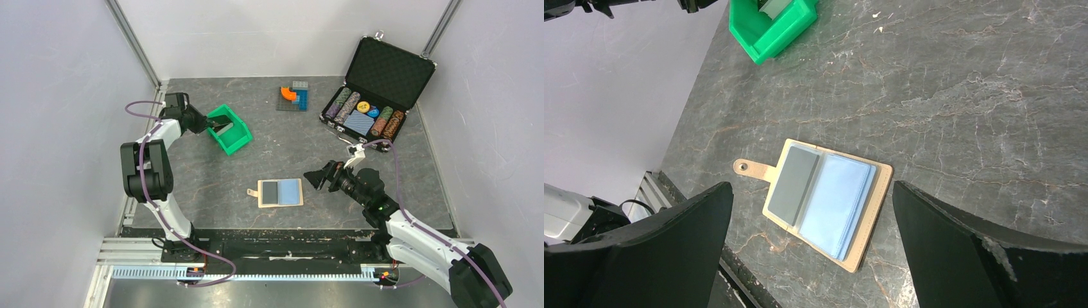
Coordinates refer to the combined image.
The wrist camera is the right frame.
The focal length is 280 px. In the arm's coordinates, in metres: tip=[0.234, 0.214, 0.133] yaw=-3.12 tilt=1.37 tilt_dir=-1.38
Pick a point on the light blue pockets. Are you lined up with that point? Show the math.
Light blue pockets: at (836, 199)
Where the gripper would land if it went straight down: (908, 220)
Error right in the picture ≈ -0.067 m
Error up in the picture ≈ 0.029 m
Picture right, in the arm's axes = (cos(yaw), sin(yaw)) = (cos(-3.12), sin(-3.12)) = (-1.000, -0.022)
Picture up, in the arm's axes = (-sin(yaw), cos(yaw)) = (0.022, -1.000)
Move = error right × picture right + error up × picture up = -0.067 × (-1.000, -0.022) + 0.029 × (0.022, -1.000) = (0.068, -0.028) m
New position = tip + move = (0.234, 0.214) + (0.068, -0.028) = (0.302, 0.186) m
Length of the move = √(0.068² + (-0.028)²) = 0.074 m
Lined up (within 0.02 m)? 0.074 ≥ 0.02, so no
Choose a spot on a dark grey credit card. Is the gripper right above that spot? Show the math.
Dark grey credit card: at (793, 184)
Where the gripper would land if it went straight down: (908, 220)
Error right in the picture ≈ -0.130 m
Error up in the picture ≈ 0.059 m
Picture right, in the arm's axes = (cos(yaw), sin(yaw)) = (cos(-3.12), sin(-3.12)) = (-1.000, -0.022)
Picture up, in the arm's axes = (-sin(yaw), cos(yaw)) = (0.022, -1.000)
Move = error right × picture right + error up × picture up = -0.130 × (-1.000, -0.022) + 0.059 × (0.022, -1.000) = (0.131, -0.056) m
New position = tip + move = (0.234, 0.214) + (0.131, -0.056) = (0.365, 0.158) m
Length of the move = √(0.131² + (-0.056)²) = 0.142 m
Lined up (within 0.02 m)? 0.142 ≥ 0.02, so no
